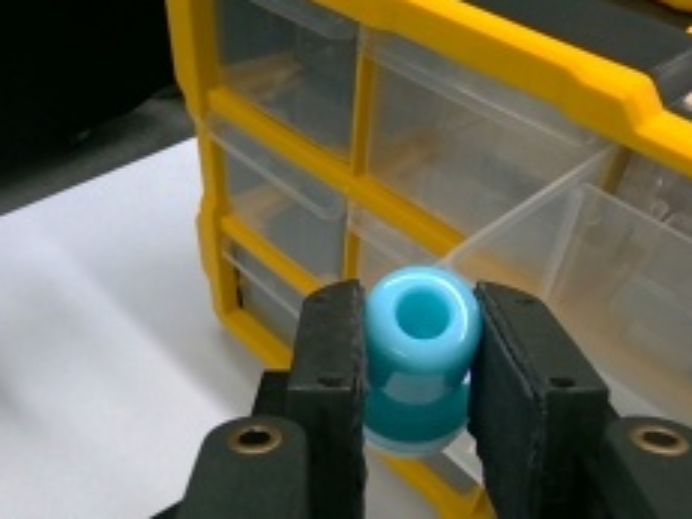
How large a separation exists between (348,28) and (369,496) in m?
0.296

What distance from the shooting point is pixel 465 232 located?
298 millimetres

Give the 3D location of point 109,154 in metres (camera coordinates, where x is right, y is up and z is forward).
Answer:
(-0.587, 0.259, 1.648)

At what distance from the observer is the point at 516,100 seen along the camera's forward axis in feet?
0.781

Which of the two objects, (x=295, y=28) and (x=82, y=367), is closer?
(x=295, y=28)

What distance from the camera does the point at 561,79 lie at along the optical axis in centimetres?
21.9

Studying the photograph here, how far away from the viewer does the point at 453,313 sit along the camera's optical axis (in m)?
0.096

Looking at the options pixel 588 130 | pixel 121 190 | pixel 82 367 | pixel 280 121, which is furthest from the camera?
pixel 121 190

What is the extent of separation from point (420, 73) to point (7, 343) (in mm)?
416

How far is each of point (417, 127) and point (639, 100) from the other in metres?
0.106

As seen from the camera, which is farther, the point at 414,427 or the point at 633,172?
the point at 633,172

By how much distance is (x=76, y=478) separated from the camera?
0.431m

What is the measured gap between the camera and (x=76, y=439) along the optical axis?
0.453 meters

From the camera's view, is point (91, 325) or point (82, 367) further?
point (91, 325)

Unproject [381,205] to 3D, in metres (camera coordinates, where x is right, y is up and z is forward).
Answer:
(0.018, 0.026, 0.324)

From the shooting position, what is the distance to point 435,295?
98 mm

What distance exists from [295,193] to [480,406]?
0.276m

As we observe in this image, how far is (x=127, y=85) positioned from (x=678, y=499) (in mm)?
1670

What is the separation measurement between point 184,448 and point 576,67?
14.20 inches

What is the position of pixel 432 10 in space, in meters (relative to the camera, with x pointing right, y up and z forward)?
(0.033, 0.092, 0.247)

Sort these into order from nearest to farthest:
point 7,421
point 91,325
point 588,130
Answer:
point 588,130
point 7,421
point 91,325

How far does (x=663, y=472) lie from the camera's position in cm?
6.2

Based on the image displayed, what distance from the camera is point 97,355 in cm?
51.0
